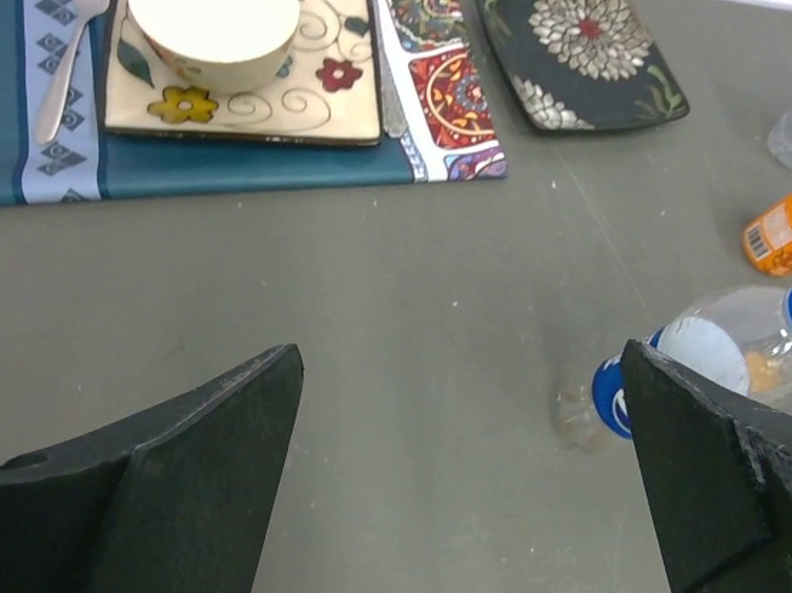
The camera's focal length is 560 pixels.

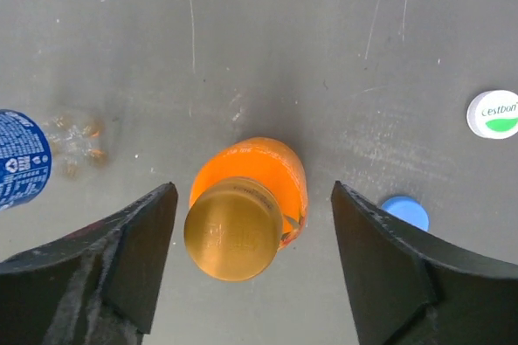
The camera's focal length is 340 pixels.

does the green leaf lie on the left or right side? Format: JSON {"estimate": "right"}
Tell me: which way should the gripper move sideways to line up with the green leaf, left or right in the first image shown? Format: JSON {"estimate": "left"}
